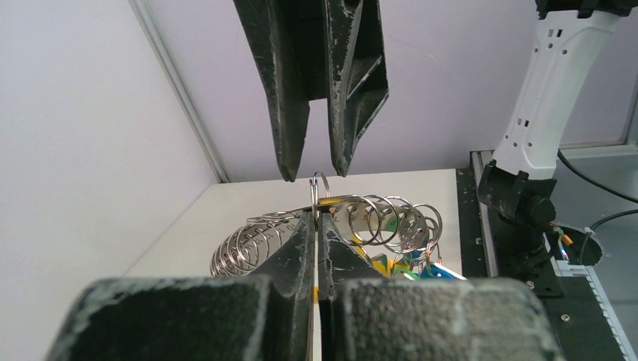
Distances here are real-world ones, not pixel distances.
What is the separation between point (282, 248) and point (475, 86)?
717 mm

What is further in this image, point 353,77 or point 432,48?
point 432,48

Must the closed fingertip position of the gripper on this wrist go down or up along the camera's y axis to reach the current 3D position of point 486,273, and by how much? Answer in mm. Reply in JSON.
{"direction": "down", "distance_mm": 120}

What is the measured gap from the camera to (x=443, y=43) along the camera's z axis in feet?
2.17

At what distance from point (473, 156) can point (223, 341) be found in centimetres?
81.2

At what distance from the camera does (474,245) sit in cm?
54.1

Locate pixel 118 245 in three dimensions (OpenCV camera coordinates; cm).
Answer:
(-45.2, 13.9, 71.5)

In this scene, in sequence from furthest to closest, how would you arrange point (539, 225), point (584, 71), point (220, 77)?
point (220, 77)
point (539, 225)
point (584, 71)

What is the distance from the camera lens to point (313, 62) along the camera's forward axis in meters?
0.20

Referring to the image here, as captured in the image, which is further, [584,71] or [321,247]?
[584,71]

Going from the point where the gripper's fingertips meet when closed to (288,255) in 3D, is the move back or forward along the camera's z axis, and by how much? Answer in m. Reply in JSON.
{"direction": "back", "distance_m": 0.055}

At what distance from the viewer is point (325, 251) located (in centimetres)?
9.8

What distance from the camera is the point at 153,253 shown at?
0.77 m

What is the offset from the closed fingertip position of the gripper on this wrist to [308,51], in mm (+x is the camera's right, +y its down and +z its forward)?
(-6, -96, 44)

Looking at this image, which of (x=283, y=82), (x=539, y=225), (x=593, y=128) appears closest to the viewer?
(x=283, y=82)

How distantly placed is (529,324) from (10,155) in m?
0.76

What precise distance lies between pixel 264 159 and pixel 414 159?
1.403ft

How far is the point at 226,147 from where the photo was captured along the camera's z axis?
0.97 meters

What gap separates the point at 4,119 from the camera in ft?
1.78

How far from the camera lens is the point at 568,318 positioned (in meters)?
0.40

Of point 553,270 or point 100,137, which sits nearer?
point 553,270

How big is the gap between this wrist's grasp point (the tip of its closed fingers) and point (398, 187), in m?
0.61

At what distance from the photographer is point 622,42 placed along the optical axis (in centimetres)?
57.5

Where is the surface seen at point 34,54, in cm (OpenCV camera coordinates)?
(-52.0, -23.3, 58.2)

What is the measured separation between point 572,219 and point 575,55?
0.30 meters

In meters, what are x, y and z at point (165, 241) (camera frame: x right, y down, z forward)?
(-0.383, 0.143, 0.794)

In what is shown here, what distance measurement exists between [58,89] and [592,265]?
3.116 ft
